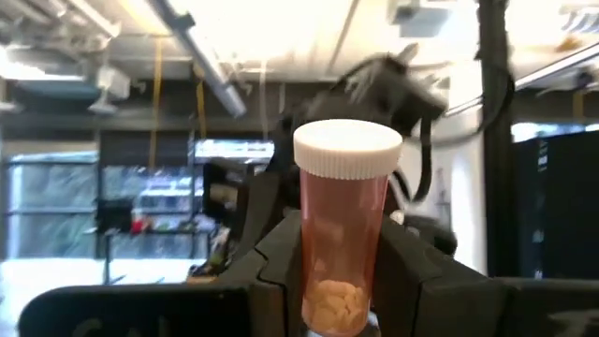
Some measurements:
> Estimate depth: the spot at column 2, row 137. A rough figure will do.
4.2 m.
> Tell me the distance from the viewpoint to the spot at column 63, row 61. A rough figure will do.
3.7 m.
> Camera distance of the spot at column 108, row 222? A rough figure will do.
3.9 m.
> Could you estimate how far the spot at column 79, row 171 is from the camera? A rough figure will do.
4.3 m.
